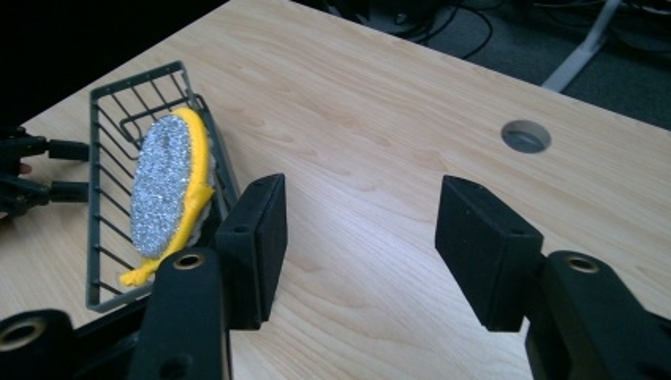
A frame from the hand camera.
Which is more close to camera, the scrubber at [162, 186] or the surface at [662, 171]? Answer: the scrubber at [162, 186]
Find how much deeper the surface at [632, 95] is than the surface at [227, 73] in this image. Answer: 77.6 centimeters
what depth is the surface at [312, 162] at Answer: 37.9 centimeters
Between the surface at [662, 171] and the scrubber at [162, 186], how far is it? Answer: 44.3 centimeters
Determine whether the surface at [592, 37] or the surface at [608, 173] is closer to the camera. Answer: the surface at [608, 173]
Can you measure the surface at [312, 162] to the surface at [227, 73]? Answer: 21.9 centimeters
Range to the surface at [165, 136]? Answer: 24.3 centimeters
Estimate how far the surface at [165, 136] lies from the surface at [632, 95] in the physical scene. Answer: 162.5 centimeters
